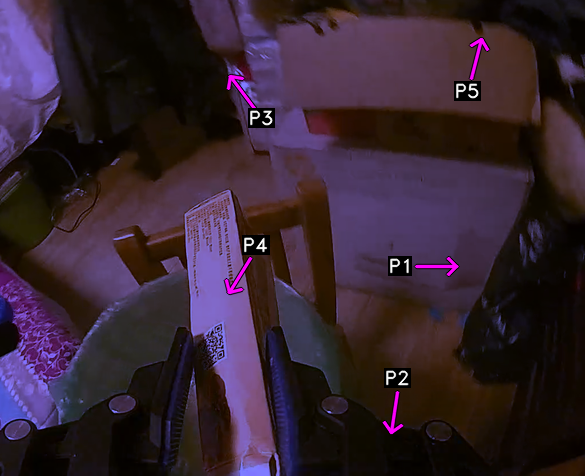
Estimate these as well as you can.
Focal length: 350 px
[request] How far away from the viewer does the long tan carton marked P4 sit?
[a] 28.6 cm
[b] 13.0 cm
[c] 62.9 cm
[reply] b
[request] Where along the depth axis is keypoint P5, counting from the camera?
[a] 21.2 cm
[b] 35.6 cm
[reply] b
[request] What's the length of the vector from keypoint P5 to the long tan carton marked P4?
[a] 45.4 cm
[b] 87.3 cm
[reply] a
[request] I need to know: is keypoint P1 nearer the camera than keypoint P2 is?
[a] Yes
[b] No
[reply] b
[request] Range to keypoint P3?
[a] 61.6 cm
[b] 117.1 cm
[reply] b
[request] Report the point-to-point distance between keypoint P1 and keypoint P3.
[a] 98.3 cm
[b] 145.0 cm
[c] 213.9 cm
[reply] a
